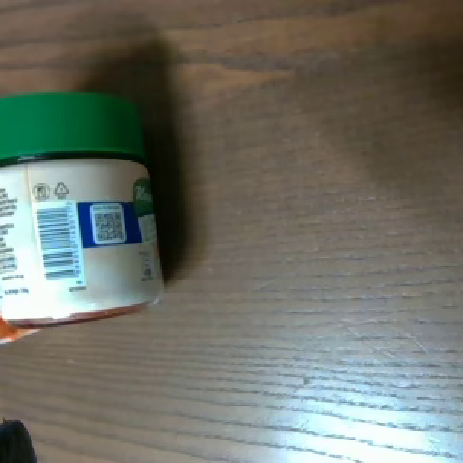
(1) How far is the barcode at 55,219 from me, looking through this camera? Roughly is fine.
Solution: 18cm.
